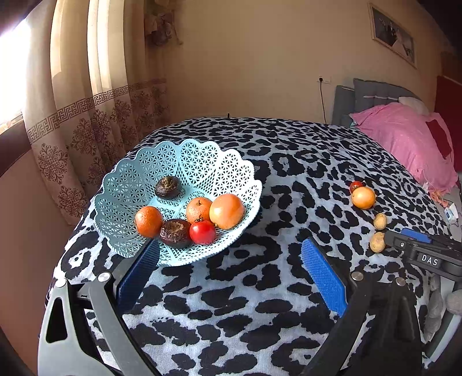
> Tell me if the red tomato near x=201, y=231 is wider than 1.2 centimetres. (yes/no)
yes
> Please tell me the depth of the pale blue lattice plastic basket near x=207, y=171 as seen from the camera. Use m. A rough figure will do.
roughly 0.29 metres
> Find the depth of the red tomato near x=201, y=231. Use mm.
roughly 184 millimetres
